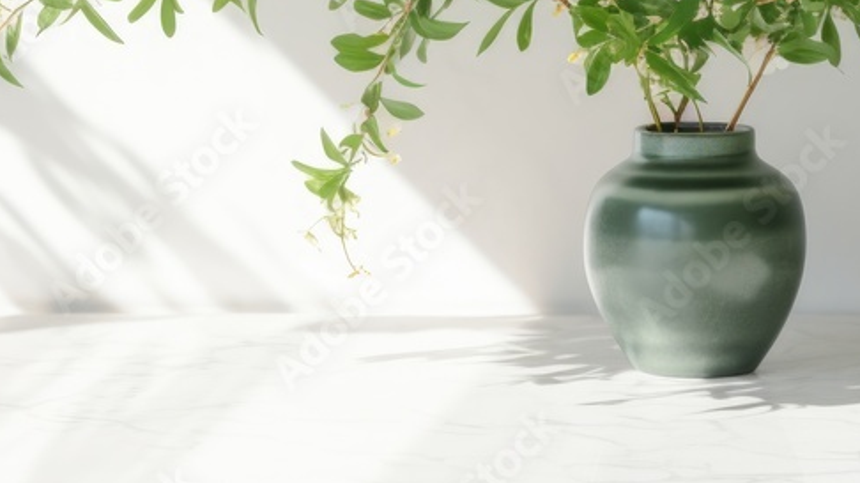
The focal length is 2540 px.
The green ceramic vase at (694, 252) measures eighteen centimetres across.
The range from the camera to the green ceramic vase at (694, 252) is two hundred four centimetres.
